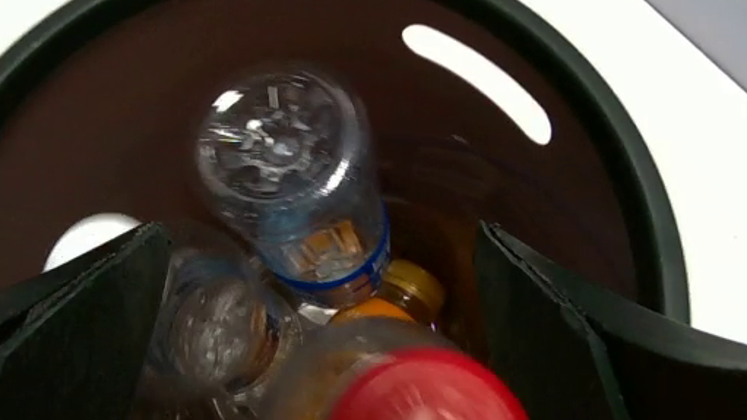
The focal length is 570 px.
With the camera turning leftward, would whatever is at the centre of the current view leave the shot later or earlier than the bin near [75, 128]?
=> Earlier.
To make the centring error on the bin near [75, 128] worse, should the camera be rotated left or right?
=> Right.
